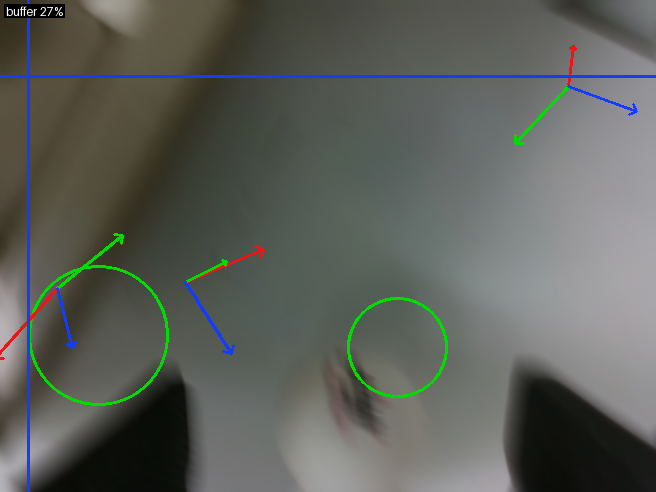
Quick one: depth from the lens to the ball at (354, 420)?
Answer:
Estimated at 14.8 centimeters.
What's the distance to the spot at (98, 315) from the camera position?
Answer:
It's 19.5 centimeters away.
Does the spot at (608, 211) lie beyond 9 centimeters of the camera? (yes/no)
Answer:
Yes
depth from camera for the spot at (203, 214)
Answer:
Roughly 19.3 centimeters.
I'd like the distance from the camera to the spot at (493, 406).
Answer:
About 18.3 centimeters.
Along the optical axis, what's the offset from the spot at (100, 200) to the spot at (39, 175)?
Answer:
About 9.5 centimeters.
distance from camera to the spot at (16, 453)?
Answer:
Approximately 19.5 centimeters.
